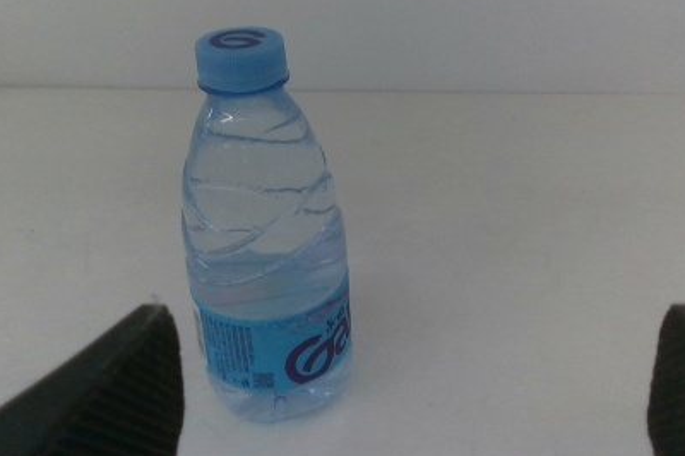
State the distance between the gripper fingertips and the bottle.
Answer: Roughly 0.173 m.
